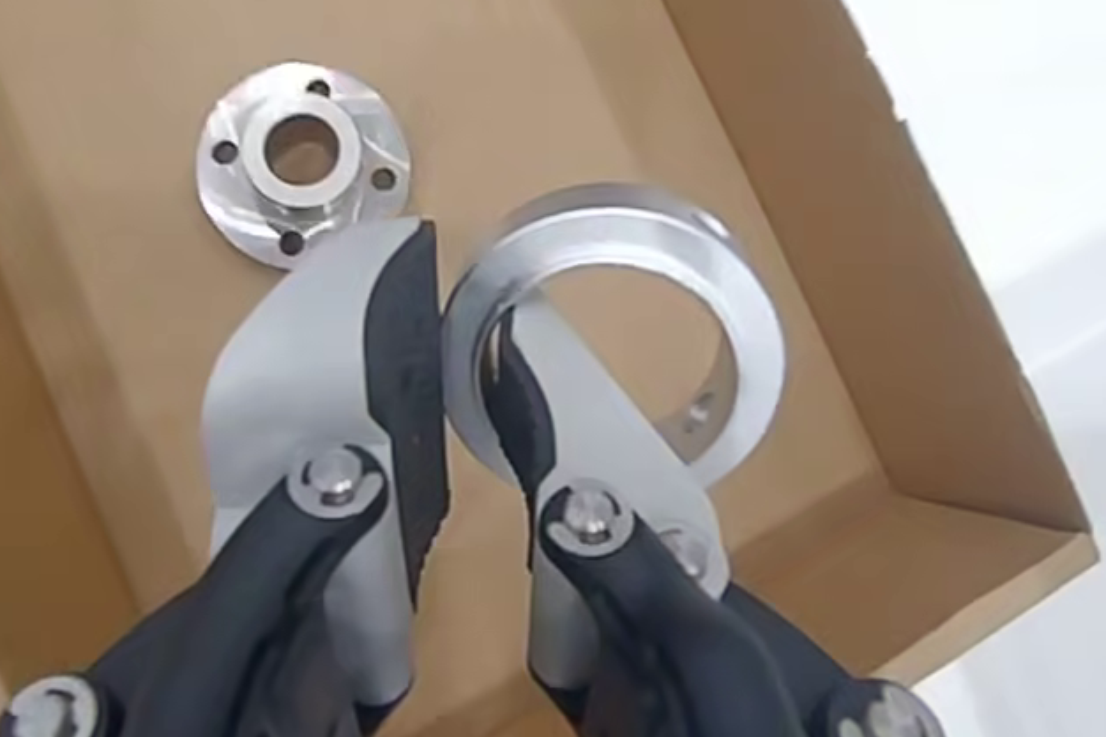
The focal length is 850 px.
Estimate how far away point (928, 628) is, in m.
0.176
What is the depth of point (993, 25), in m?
0.276
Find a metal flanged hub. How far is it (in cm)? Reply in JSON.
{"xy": [306, 152], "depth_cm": 23.5}
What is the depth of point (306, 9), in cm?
24.0
